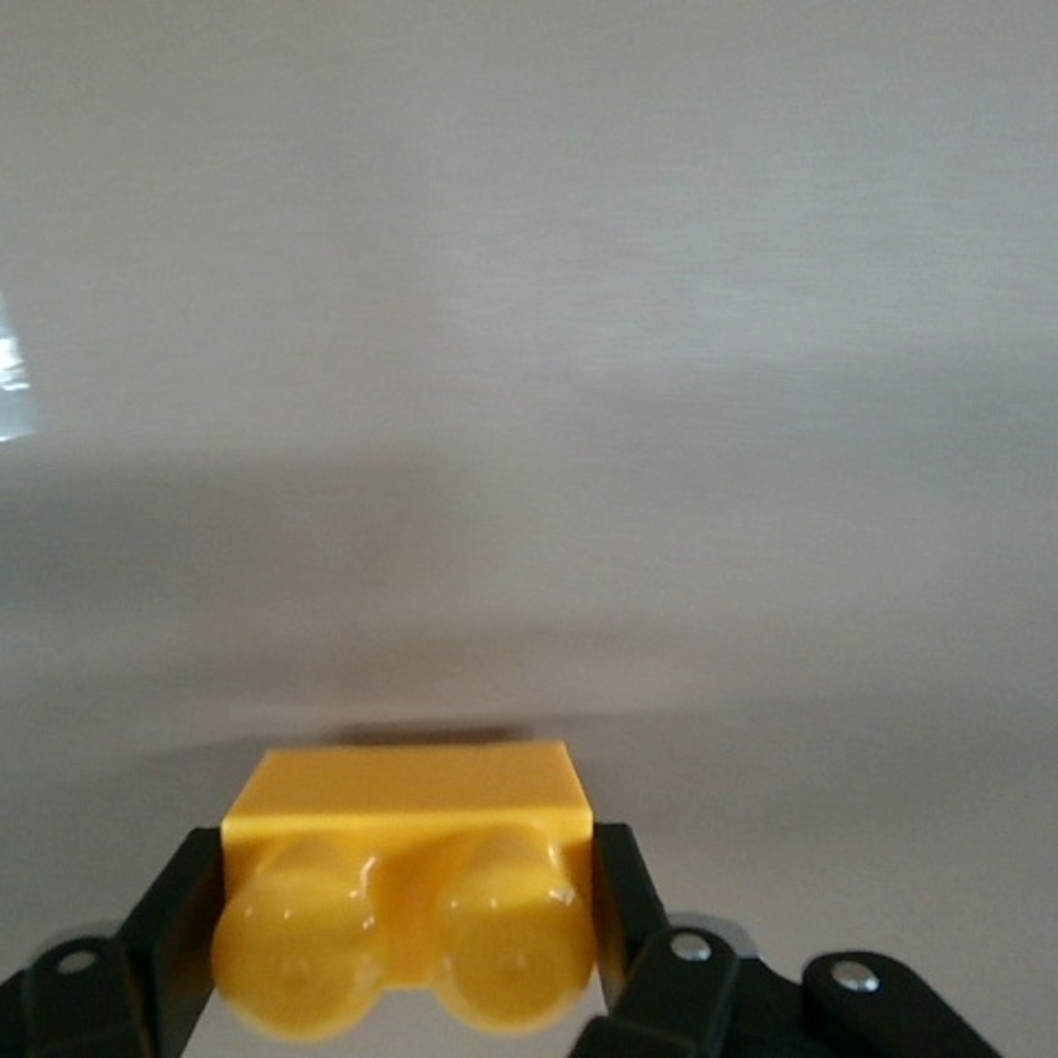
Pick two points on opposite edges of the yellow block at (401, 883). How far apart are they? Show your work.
Actual size ≈ 4.4 cm
Endpoints: (398, 748), (404, 986)
Size in the image = √((404 - 398)² + (986 - 748)²) = 238 px
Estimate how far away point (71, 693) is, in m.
0.190
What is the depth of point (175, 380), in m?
0.181
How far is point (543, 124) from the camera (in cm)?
17.8
